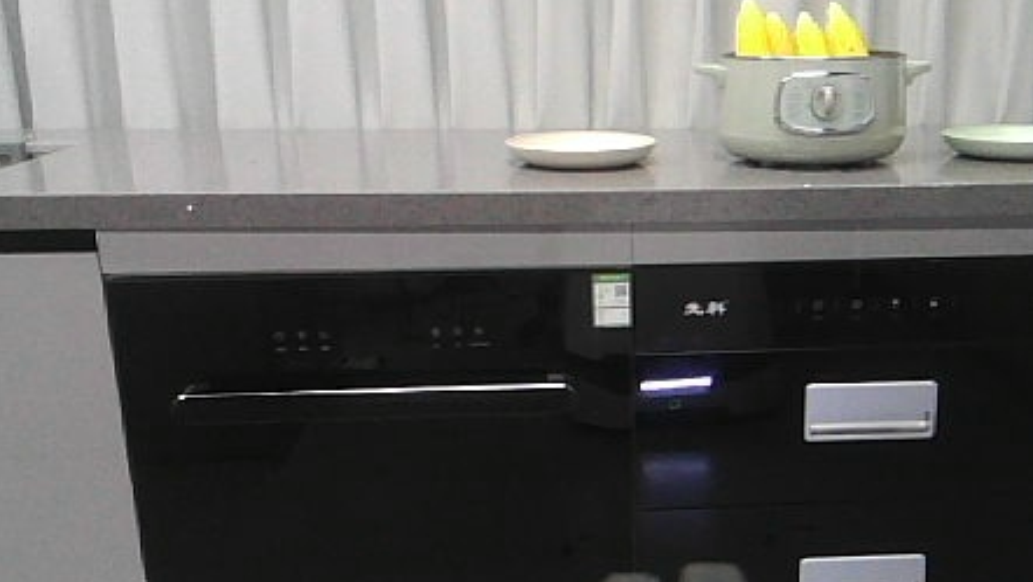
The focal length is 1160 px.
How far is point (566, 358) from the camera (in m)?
1.35
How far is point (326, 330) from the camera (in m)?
1.32
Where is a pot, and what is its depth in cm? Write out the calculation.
Pixel: (793, 108)
Edges: (812, 58), (813, 165)
Apparent size = sqrt((813 - 812)^2 + (165 - 58)^2) = 107 px
True size: about 12.5 cm
Depth = focal length * true size / apparent size = 1160 * 12.5 / 107 = 135.5 cm
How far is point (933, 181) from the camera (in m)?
1.36
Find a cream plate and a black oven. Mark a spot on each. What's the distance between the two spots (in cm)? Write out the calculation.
Cream plate: pixel (559, 148), depth: about 155.1 cm
Black oven: pixel (382, 466), depth: about 136.5 cm
Gap across the image: about 44.9 cm
Depth gap = 155.1 - 136.5 = 18.6 cm
Total distance = sqrt(gap across the image^2 + depth gap^2) = sqrt(44.9^2 + 18.6^2) = 48.6 cm
